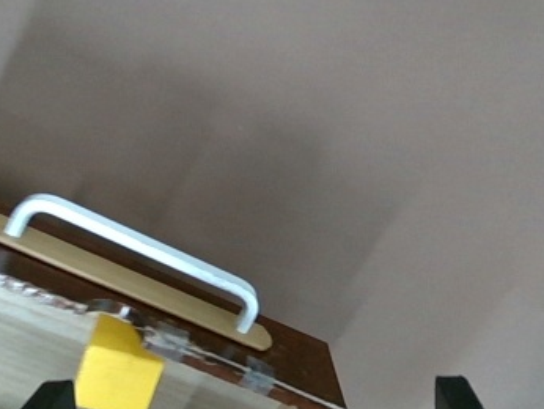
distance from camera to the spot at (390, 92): 506 mm.
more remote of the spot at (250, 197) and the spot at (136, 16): The spot at (250, 197).
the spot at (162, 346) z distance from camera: 370 mm.
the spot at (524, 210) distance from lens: 562 mm.
